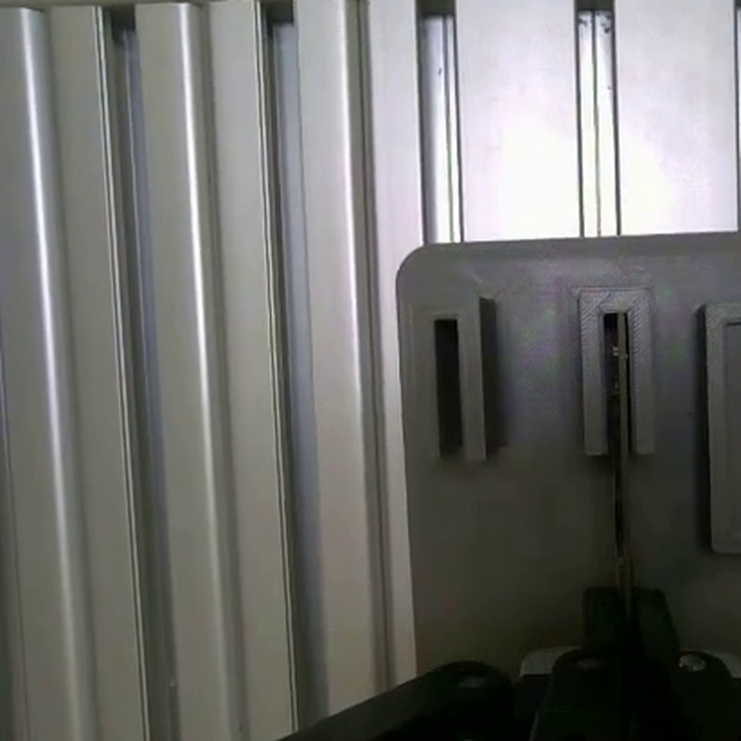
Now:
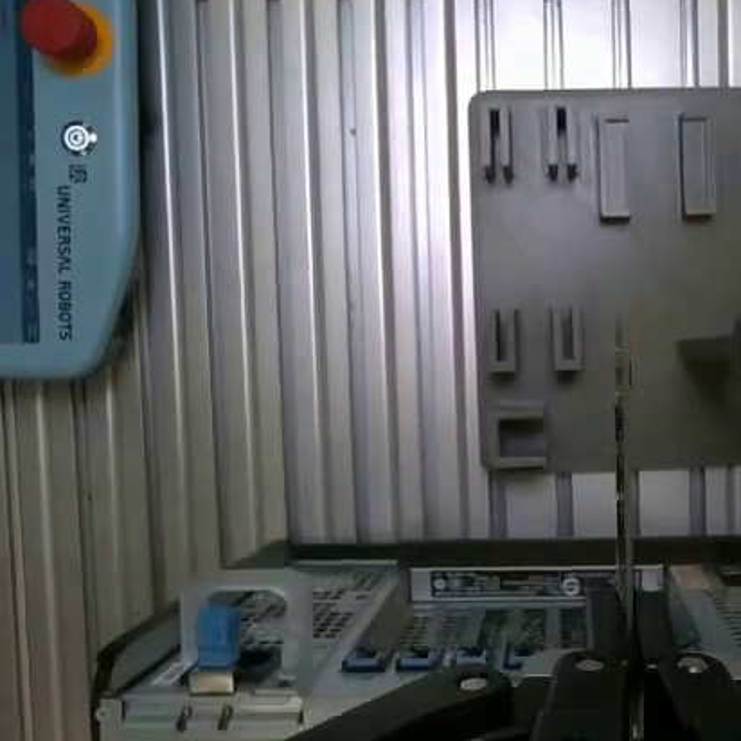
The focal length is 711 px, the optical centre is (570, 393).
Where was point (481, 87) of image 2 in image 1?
[432, 225]
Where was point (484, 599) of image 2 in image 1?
out of view
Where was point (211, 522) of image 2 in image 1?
out of view
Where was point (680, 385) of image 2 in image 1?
out of view
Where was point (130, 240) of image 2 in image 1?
out of view
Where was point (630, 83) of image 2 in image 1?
out of view
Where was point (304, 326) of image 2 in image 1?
out of view
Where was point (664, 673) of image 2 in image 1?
on the gripper
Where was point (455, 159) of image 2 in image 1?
[376, 389]
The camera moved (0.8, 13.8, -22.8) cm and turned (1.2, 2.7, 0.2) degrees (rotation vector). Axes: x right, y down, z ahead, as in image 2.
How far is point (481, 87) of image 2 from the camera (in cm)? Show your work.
In image 1: (432, 225)
Lens distortion: small
Without the rotation = (432, 225) rotated by (-1.2, -2.7, -0.2) degrees = (397, 240)
Shift in y = 240 - 87 = 153 px
Pixels from centre = 240 - 393 = -153 px
Depth = (focal length * move down - pixels from centre * move ahead) / shift = (711 * 13.8 - (-153) * (-22.8)) / 153 = (9811.8 - 3488.4) / 153 = 6323.4 / 153 = 41.3 cm
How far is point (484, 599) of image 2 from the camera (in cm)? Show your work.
In image 1: out of view, so can't triangulate
Estimated depth ≈ 39.9 cm
